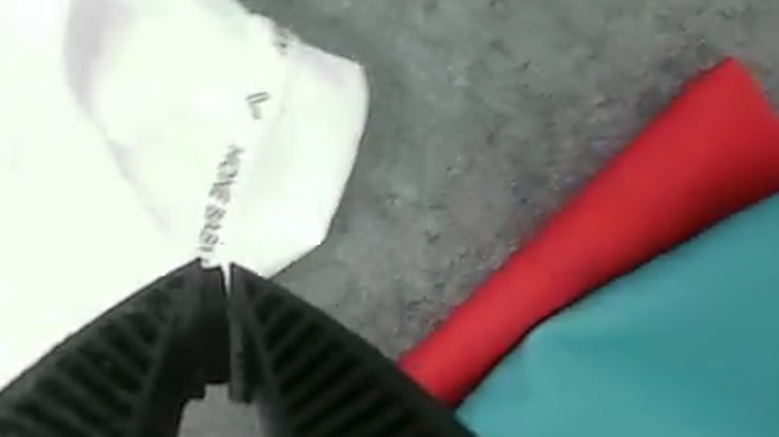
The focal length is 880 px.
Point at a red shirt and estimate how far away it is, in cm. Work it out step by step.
Pixel: (620, 230)
Edge pixels: (438, 326), (777, 114)
Size in pixels = √((777 - 438)² + (326 - 114)²) = 400 px
Actual size ≈ 8.7 cm
Distance from the camera = focal length · actual size / size in pixels = 880 · 8.7 / 400 = 19.1 cm
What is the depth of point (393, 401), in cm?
10.1
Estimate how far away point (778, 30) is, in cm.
19.5
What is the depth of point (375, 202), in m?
0.204
